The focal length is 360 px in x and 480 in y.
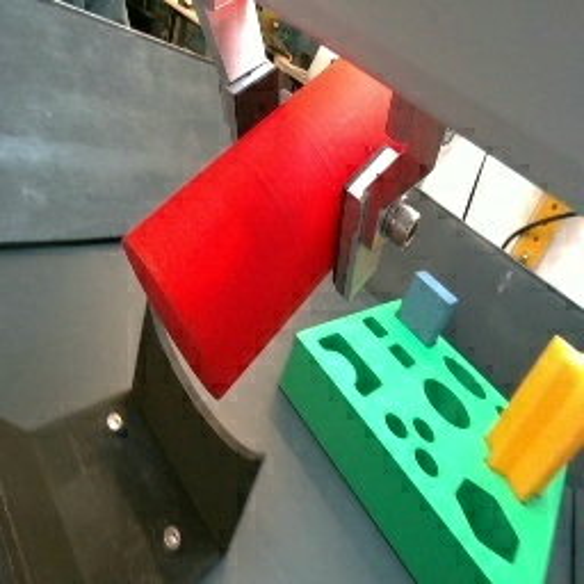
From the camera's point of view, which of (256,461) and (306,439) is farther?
(306,439)

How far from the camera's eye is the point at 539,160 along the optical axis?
54mm

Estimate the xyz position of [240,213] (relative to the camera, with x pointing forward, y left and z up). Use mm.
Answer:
(102, 13, 17)

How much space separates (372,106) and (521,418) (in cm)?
27.9

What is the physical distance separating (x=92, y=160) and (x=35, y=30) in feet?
0.362

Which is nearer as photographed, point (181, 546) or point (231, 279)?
point (231, 279)

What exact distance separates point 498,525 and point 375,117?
0.292 m

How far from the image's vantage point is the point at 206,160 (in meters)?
0.519

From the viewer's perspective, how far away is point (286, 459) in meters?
0.302

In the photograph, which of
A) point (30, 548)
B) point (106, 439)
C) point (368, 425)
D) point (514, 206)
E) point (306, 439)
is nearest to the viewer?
point (30, 548)

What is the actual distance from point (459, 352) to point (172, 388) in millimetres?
442

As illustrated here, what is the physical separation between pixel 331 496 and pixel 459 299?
34.2 centimetres

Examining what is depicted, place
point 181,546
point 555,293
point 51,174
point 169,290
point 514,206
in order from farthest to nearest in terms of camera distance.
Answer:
point 514,206, point 555,293, point 51,174, point 181,546, point 169,290

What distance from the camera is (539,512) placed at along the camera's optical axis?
30.6 cm

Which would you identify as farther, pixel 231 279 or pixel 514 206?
pixel 514 206

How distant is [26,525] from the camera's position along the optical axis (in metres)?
0.171

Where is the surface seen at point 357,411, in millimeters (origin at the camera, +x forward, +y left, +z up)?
(299, -60, -76)

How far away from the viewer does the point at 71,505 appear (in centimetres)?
20.6

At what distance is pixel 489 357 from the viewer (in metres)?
0.505

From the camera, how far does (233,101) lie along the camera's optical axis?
5.18 inches

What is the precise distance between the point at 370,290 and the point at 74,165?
0.441 meters

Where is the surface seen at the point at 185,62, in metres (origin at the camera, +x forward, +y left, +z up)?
(0.520, 0.146, 0.253)

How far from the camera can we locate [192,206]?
0.337 feet
